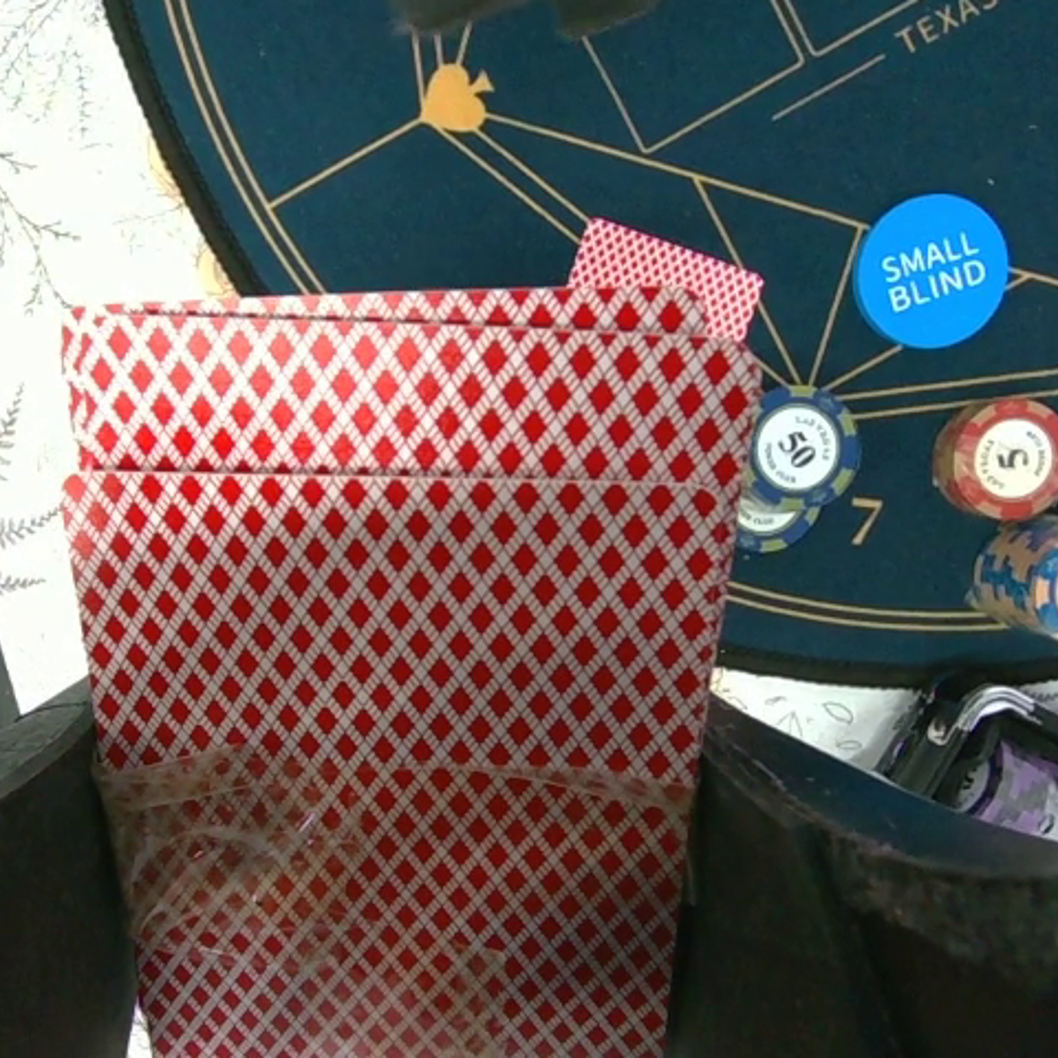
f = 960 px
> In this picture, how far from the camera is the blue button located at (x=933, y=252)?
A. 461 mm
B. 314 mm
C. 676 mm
B
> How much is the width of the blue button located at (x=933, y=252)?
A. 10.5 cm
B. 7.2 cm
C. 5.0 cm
C
